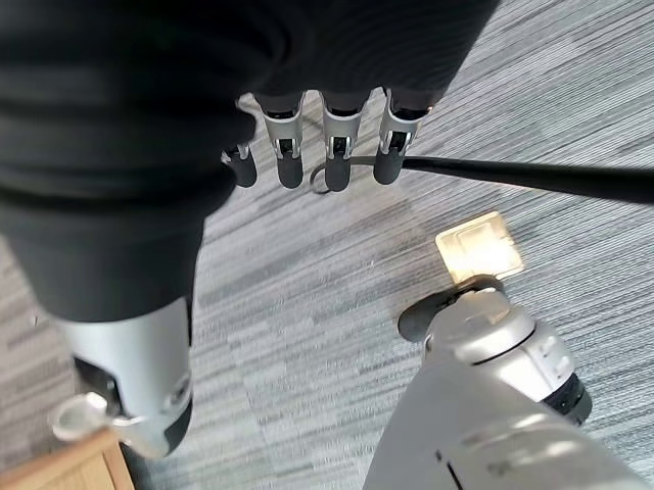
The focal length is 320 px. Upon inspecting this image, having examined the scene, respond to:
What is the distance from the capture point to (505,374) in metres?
0.233

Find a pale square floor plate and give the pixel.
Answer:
(478, 245)

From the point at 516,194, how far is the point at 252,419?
0.646 m

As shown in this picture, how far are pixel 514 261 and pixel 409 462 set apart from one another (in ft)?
1.521

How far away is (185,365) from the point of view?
0.070 m

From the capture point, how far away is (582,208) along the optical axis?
0.504 metres

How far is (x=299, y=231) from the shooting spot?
62.5cm

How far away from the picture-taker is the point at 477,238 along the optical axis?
1.750 ft

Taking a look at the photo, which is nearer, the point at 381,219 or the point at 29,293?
the point at 381,219

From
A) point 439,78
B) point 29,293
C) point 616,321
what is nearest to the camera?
point 439,78

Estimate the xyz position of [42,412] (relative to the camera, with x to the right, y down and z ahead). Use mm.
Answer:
(-714, 409, 856)

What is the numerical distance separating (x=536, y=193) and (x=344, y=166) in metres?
0.485

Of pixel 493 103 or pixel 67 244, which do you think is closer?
pixel 67 244

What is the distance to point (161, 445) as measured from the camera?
7.0 cm

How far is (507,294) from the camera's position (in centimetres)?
53.1

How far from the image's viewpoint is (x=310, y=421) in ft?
2.076

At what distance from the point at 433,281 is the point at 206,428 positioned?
0.567m

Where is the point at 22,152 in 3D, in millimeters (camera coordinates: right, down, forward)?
(-36, -13, 40)
